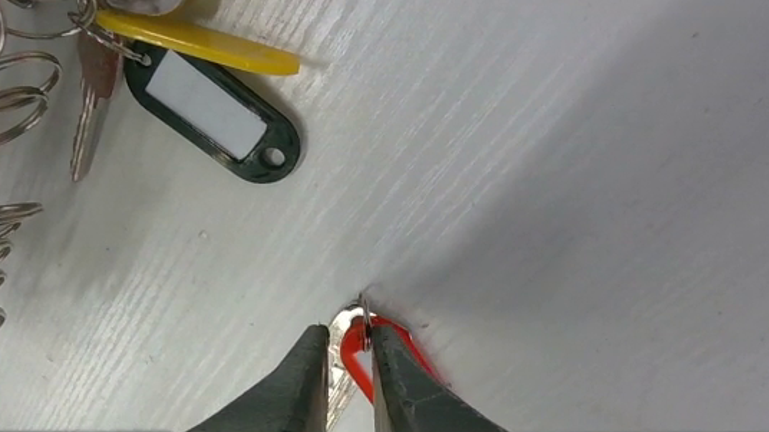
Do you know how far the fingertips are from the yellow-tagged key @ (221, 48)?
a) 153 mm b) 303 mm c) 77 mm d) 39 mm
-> c) 77 mm
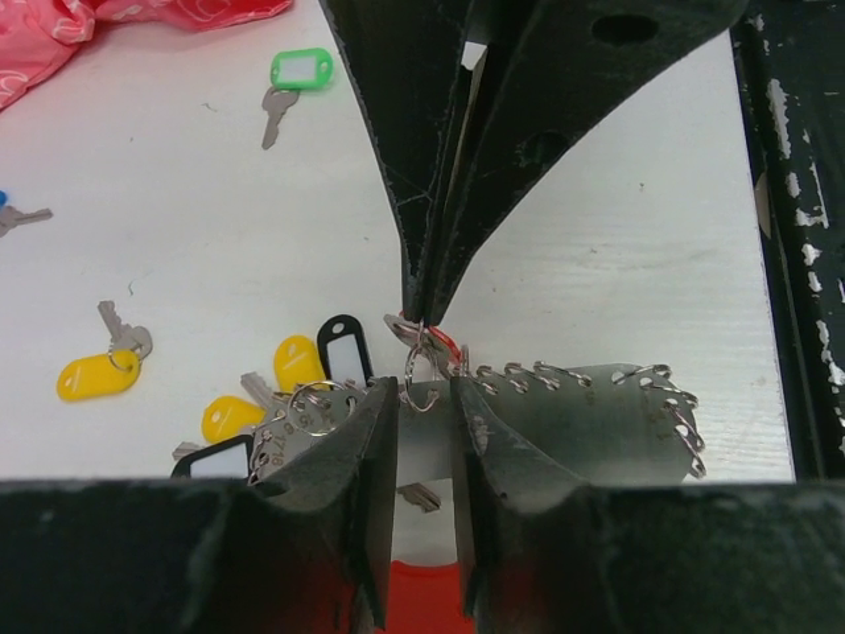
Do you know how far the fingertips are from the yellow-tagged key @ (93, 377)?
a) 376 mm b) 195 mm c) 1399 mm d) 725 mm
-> b) 195 mm
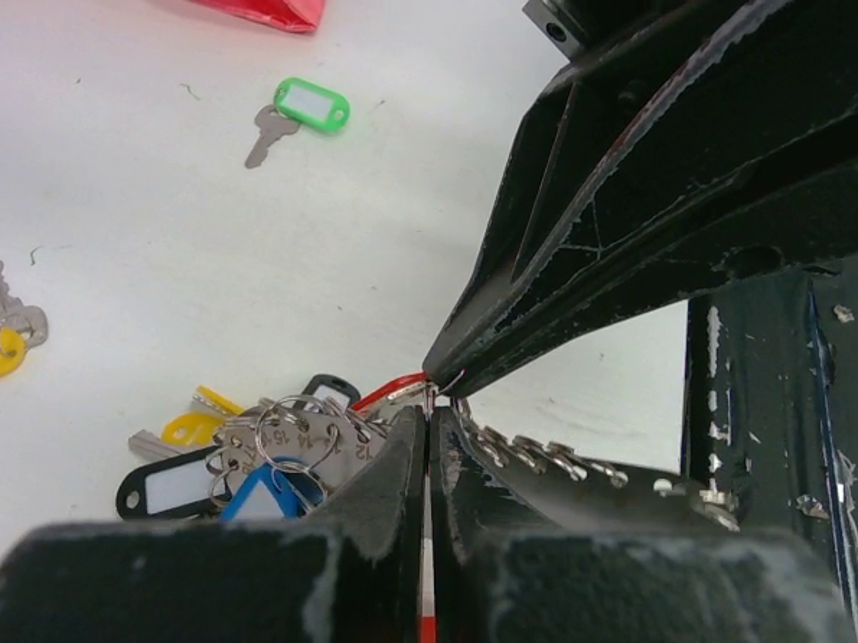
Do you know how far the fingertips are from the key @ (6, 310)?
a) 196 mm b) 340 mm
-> a) 196 mm
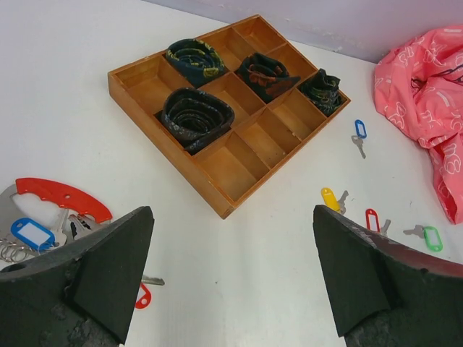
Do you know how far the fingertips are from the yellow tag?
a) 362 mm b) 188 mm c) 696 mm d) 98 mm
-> a) 362 mm
